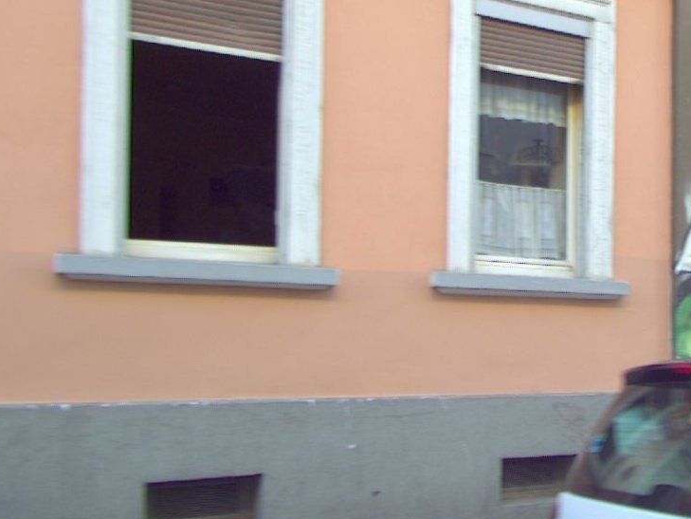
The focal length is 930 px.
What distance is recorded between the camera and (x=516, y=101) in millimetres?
6802

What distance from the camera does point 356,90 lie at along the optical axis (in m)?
6.11

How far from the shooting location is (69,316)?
18.0 ft

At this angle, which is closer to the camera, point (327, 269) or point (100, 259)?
point (100, 259)

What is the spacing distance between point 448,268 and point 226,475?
6.09ft

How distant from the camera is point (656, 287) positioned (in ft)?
22.4

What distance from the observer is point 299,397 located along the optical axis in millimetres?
5728

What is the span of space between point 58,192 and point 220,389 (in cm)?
135

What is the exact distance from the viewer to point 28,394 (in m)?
5.33

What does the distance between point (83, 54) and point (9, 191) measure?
0.81 metres

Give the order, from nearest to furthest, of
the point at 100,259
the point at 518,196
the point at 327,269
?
the point at 100,259 → the point at 327,269 → the point at 518,196

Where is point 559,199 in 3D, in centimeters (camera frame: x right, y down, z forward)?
(160, -44, 689)

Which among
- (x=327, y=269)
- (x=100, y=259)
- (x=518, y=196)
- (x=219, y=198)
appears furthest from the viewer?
(x=219, y=198)

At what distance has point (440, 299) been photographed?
6220 mm

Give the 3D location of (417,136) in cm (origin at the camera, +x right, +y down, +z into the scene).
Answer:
(48, -77, 621)

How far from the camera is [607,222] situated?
6690 mm

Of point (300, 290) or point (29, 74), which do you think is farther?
point (300, 290)

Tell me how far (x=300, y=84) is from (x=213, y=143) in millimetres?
5685

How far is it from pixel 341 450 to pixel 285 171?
1679mm

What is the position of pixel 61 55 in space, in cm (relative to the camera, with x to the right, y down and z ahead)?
(-147, -104, 556)

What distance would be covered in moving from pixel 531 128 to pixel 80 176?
3.90m

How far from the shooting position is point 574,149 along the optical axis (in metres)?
6.81

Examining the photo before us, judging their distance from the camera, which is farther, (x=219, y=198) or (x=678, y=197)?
(x=219, y=198)
